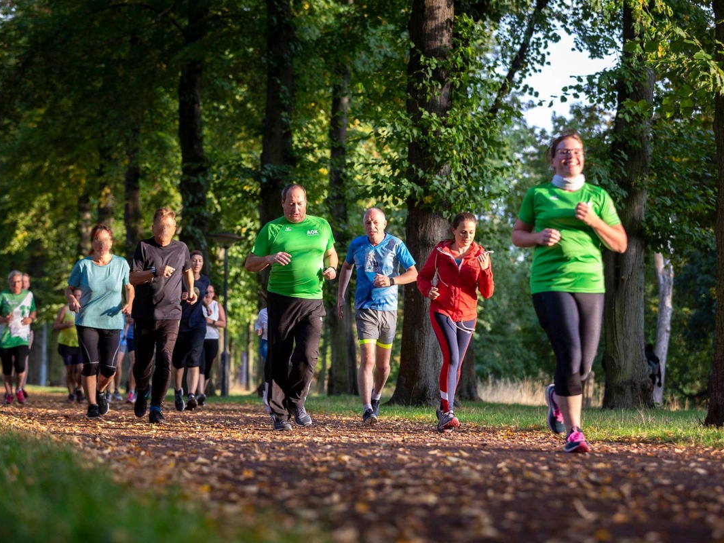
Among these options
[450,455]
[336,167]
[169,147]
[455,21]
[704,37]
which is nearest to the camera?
[450,455]

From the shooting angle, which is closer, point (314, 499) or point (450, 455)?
point (314, 499)

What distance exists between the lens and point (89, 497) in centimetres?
405

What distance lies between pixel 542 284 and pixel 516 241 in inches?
16.1

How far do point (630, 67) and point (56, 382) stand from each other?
2733 centimetres

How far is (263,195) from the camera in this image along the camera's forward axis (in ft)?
65.7

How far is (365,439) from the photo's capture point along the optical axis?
9.02 metres

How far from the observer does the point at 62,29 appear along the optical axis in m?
23.2

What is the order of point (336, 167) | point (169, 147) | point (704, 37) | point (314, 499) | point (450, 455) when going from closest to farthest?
1. point (314, 499)
2. point (450, 455)
3. point (704, 37)
4. point (336, 167)
5. point (169, 147)

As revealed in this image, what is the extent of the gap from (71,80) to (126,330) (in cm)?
803

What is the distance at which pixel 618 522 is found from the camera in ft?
14.8

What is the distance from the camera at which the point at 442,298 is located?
10372 millimetres

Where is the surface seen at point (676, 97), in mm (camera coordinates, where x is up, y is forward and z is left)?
(1904, 10549, -3445)

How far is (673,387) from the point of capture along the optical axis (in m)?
42.7

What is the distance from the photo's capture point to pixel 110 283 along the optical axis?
39.0 ft

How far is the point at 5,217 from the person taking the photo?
33.3 metres

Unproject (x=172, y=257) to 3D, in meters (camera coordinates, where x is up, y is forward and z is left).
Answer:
(0.16, 11.13, 2.19)

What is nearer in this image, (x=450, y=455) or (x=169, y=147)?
(x=450, y=455)

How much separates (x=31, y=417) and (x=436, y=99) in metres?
7.84

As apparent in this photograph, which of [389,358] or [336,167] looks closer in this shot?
[389,358]

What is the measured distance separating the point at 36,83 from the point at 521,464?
790 inches

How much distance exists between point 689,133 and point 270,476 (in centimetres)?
1588

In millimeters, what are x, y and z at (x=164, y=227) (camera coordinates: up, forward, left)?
(500, 11032, 2255)
